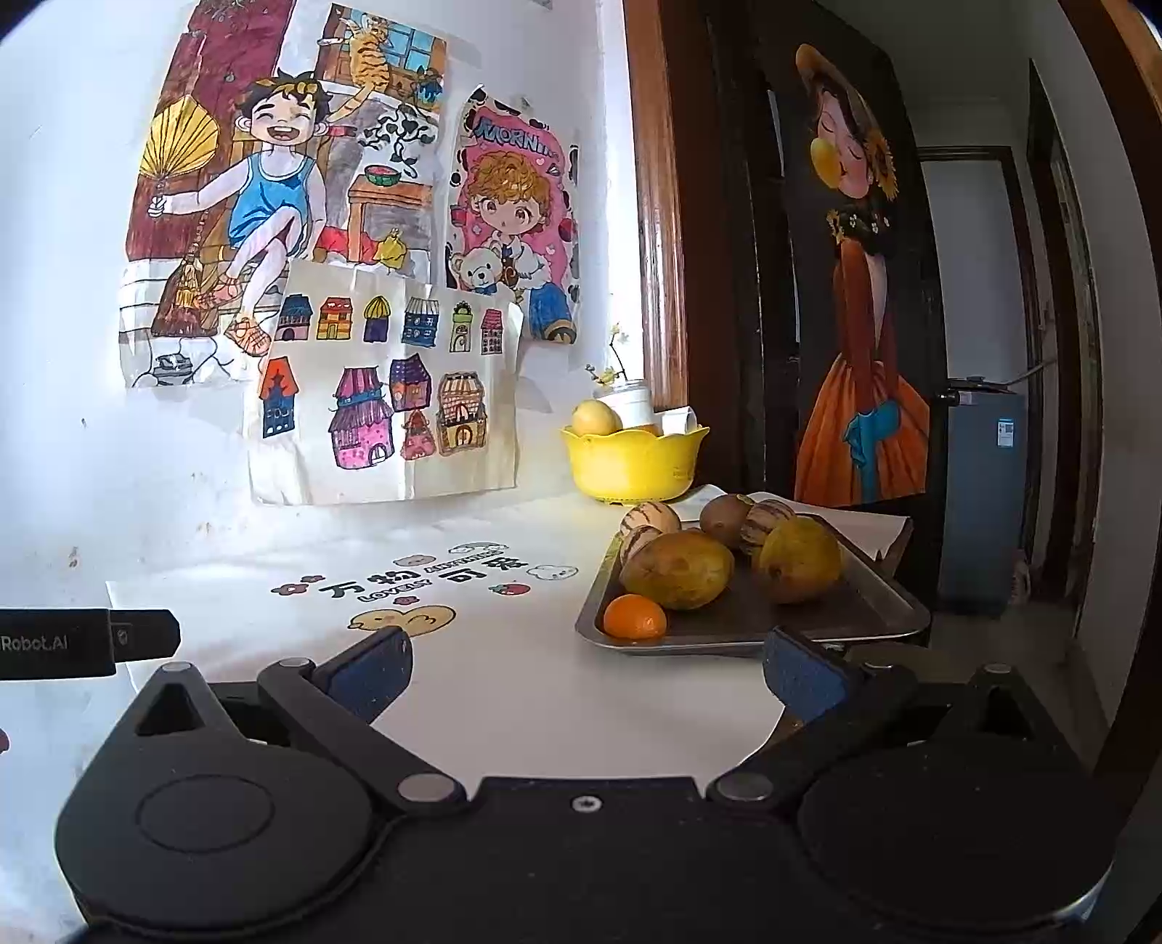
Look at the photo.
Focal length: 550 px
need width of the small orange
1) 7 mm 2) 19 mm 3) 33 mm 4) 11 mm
3) 33 mm
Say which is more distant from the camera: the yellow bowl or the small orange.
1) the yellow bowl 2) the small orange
1) the yellow bowl
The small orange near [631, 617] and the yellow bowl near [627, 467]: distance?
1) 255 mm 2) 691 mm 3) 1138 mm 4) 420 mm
4) 420 mm
